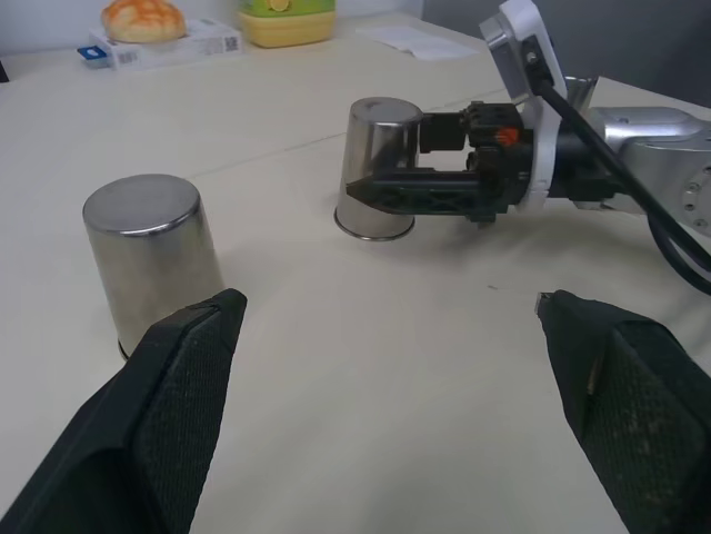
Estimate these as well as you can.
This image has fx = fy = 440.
* **nearer to lens (point [116, 221] / point [480, 151]):** point [116, 221]
* **point [329, 215] camera depth:** 13.4 inches
* **distance between point [329, 215] and point [661, 369]:** 11.3 inches
* **range point [630, 154] to point [116, 221]:** 10.8 inches
* **point [661, 369] camera depth:** 2.5 inches
* **Distance (point [180, 428], point [499, 42]):** 8.9 inches
* **camera depth of point [499, 42]:** 8.6 inches
